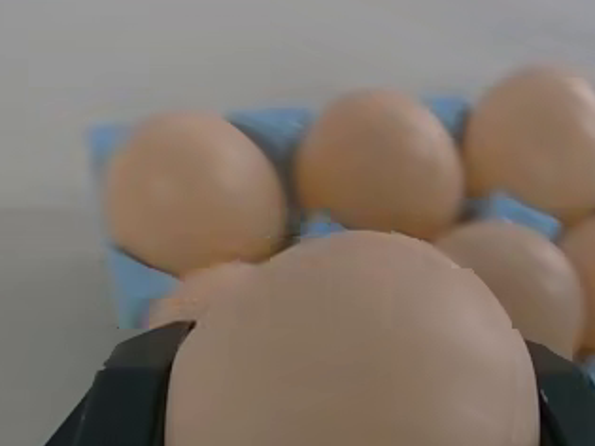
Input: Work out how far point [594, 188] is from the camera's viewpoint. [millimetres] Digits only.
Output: 179
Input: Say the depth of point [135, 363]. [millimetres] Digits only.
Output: 76
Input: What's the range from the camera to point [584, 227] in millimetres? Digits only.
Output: 166
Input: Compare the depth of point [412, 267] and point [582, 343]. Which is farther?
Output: point [582, 343]
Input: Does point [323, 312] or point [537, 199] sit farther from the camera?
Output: point [537, 199]
